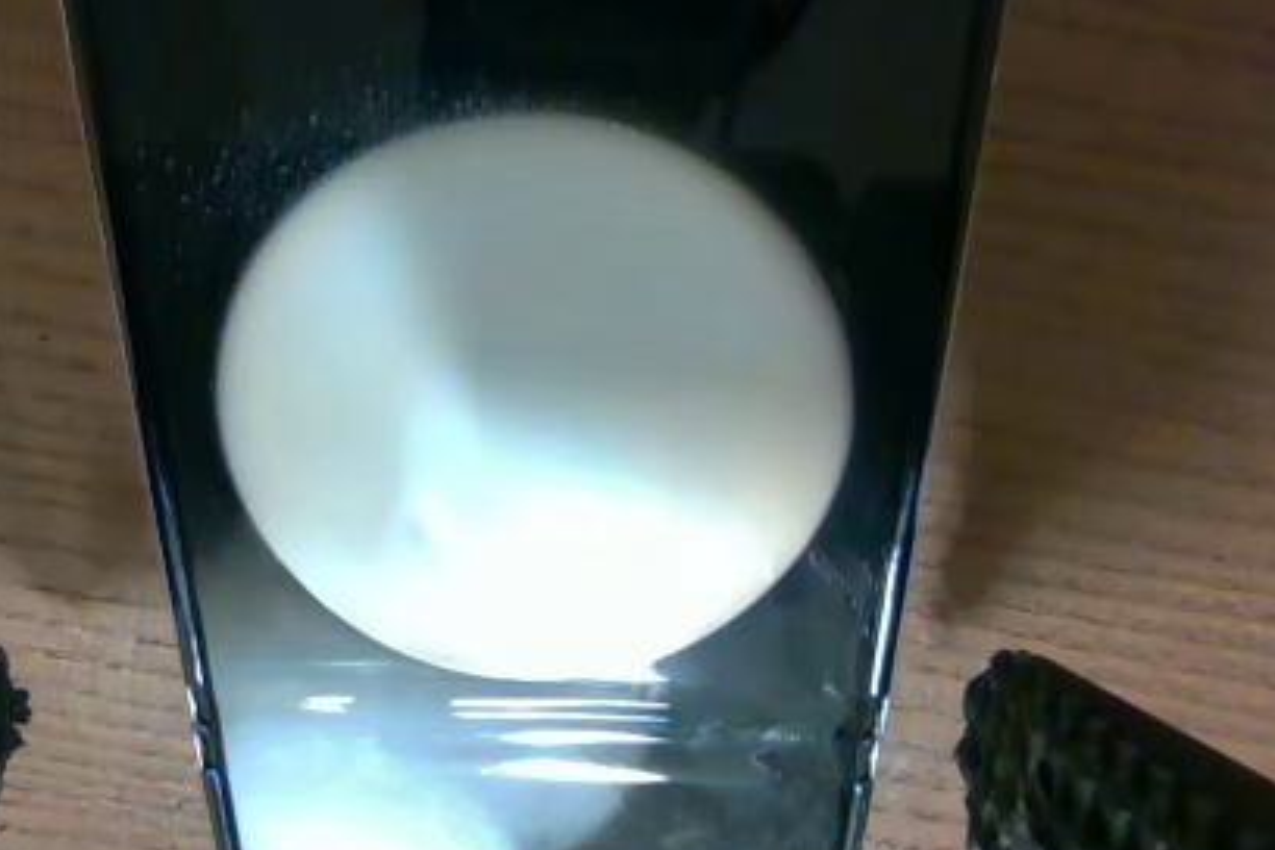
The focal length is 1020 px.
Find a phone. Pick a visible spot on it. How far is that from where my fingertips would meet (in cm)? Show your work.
Where the fingertips would meet: pixel (479, 713), depth ≈ 9.5 cm
Phone: pixel (532, 92), depth ≈ 7.9 cm
Ahead = object depth - fingertip depth = 7.9 - 9.5 = -1.6 cm
Right of the fingertips ≈ 0.4 cm
Down from the fingertips ≈ -5.4 cm
Total distance = √(ahead² + right² + down²) = √((-1.6)² + 0.4² + (-5.4)²) = 5.6 cm
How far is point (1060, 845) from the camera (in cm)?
8.2
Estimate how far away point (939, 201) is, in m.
0.081
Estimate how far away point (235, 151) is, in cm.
8.2
